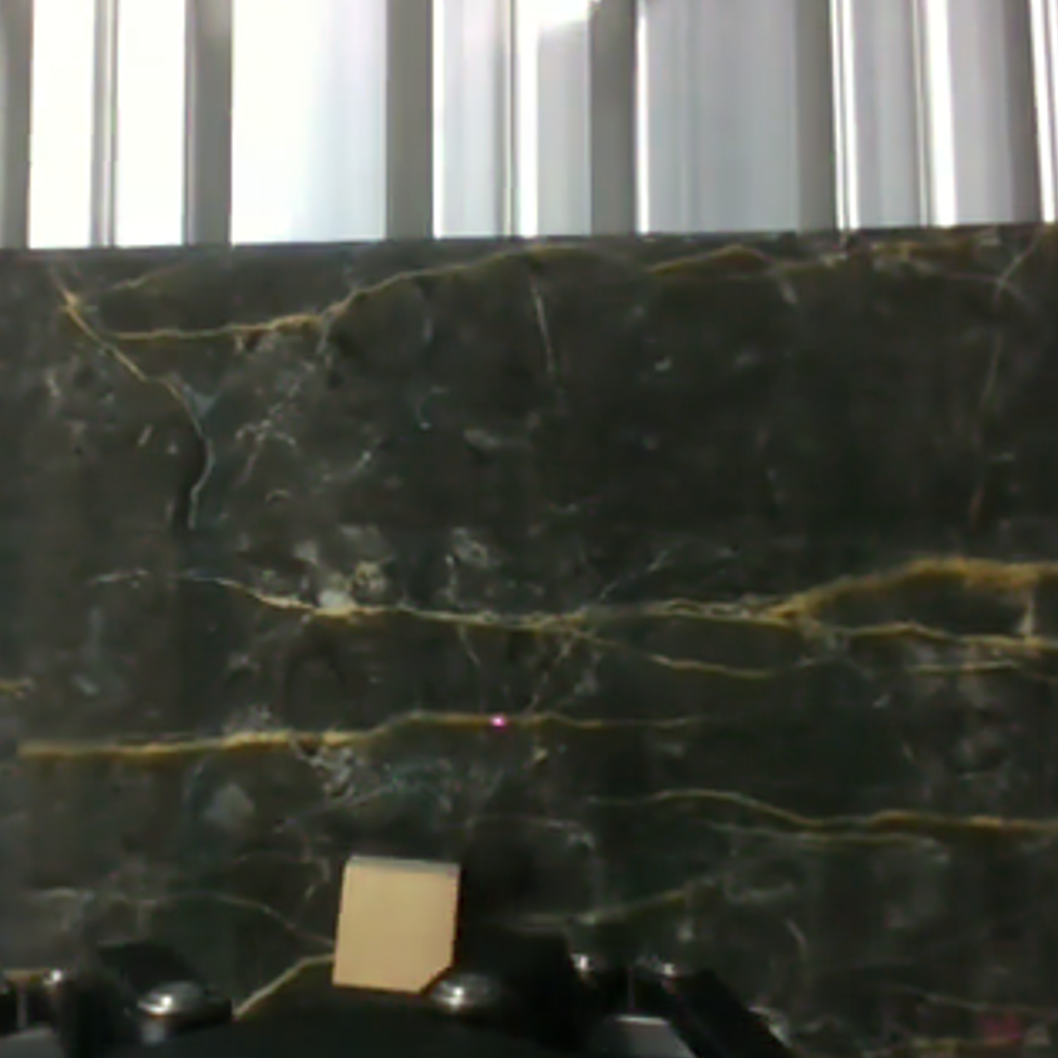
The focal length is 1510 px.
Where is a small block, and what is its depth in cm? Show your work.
Location: (394, 891)
Endpoints: (341, 920), (455, 931)
Apparent span = sqrt((455 - 341)**2 + (931 - 920)**2) = 115 px
Physical span ~ 2.0 cm
Depth = focal length * physical span / apparent span = 1510 * 2.0 / 115 = 26.3 cm
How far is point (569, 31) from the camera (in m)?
0.297
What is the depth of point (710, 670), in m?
0.279
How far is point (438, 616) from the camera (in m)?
0.282
